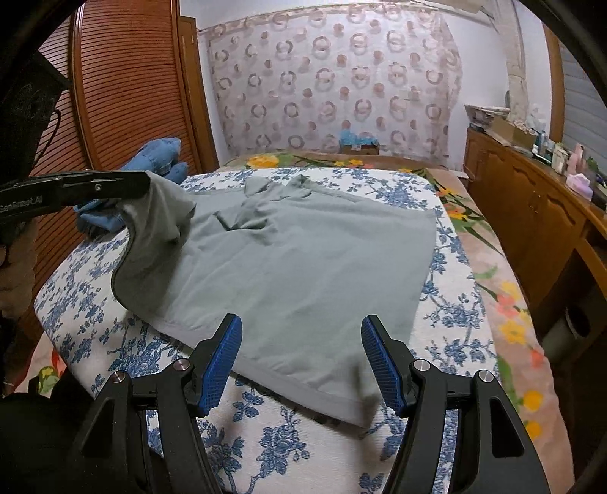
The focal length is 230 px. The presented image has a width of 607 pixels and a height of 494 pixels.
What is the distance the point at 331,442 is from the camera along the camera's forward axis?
0.090 m

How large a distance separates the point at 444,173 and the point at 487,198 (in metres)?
0.459

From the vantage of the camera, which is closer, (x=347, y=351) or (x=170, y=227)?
(x=347, y=351)

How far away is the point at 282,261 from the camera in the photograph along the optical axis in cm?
18.9

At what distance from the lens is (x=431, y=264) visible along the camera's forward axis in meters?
0.171

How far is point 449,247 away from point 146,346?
0.262 m

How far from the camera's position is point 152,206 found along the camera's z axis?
0.488ft

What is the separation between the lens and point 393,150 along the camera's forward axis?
5.018 ft

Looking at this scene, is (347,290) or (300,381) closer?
(300,381)

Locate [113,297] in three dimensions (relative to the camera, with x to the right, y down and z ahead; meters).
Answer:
(-0.181, 0.040, 0.173)

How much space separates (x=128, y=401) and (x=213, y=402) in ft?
0.102

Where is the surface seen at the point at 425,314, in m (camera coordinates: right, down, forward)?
(0.085, 0.039, 0.139)

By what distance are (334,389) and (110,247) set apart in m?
0.321

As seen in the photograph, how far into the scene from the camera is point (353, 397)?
4.14 inches

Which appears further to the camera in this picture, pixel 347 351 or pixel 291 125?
pixel 291 125

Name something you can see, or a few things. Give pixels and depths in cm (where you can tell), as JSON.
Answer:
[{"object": "louvred wooden door", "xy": [125, 95]}, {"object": "grey pants", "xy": [296, 258], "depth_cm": 19.0}]

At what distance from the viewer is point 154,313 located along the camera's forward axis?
0.157 m

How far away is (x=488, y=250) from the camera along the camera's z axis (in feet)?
1.609
